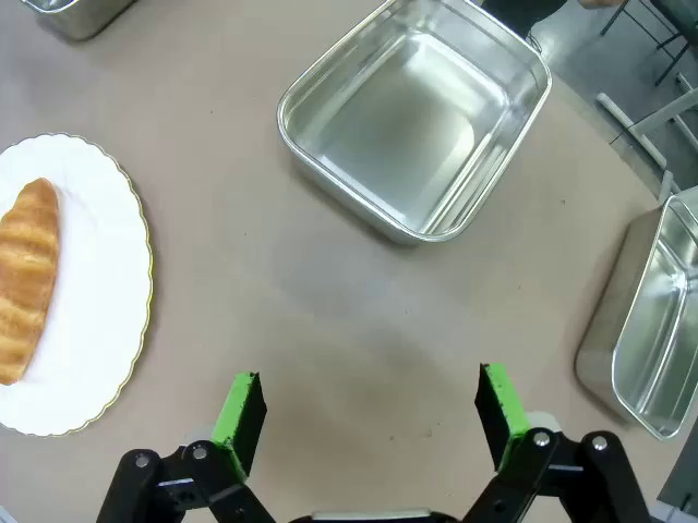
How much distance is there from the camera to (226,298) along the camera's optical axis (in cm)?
24.4

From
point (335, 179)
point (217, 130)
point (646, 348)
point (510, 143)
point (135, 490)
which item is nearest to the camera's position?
point (135, 490)

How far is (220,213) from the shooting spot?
25.0 centimetres

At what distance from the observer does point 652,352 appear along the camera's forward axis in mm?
284

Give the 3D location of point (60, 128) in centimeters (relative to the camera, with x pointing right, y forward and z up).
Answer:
(-23.1, 24.0, 11.4)

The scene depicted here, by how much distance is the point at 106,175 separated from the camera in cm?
22.9

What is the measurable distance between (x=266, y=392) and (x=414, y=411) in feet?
0.325

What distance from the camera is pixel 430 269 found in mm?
264

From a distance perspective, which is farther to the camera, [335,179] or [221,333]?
[221,333]

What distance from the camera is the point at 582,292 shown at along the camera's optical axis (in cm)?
27.9

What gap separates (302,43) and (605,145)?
11.31 inches

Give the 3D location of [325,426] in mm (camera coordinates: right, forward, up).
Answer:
(-16, 241, -102)

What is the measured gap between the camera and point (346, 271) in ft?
0.841

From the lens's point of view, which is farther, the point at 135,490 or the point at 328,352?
the point at 328,352

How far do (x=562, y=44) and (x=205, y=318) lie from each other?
1961mm

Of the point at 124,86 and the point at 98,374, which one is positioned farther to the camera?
the point at 124,86

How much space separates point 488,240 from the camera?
10.74 inches

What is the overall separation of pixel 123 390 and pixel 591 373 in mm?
330

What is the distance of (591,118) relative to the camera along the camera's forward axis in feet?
4.615

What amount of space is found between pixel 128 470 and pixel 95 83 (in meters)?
0.303

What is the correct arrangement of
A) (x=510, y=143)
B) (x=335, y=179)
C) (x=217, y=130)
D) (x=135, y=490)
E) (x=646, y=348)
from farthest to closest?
(x=646, y=348)
(x=217, y=130)
(x=510, y=143)
(x=335, y=179)
(x=135, y=490)

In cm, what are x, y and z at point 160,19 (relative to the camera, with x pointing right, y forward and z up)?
(-16.2, 26.2, 21.6)

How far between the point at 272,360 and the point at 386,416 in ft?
0.276
